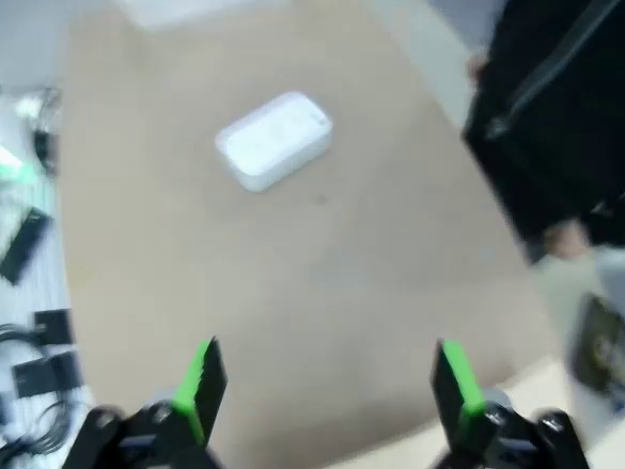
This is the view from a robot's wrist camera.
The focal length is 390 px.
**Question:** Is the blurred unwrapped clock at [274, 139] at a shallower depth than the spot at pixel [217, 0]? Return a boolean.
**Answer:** True

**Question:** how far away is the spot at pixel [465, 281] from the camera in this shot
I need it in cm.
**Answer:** Approx. 46.5 centimeters

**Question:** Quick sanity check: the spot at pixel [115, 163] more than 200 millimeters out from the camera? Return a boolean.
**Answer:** True

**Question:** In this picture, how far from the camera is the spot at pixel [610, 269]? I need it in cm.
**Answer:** Approx. 142.5 centimeters

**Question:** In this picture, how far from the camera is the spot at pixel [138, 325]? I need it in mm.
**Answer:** Approx. 424 millimeters

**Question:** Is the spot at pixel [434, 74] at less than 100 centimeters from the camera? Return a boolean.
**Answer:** False

